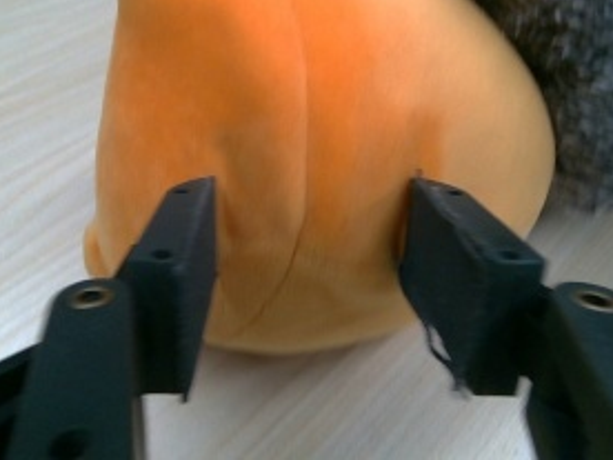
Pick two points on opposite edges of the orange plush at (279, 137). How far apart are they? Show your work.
Real size ≈ 12.4 cm
Edges: (102, 122), (551, 162)
Apparent size = √((551 - 102)² + (162 - 122)²) = 451 px
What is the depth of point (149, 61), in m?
0.11
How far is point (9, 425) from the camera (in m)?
0.06
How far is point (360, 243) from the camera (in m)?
0.10
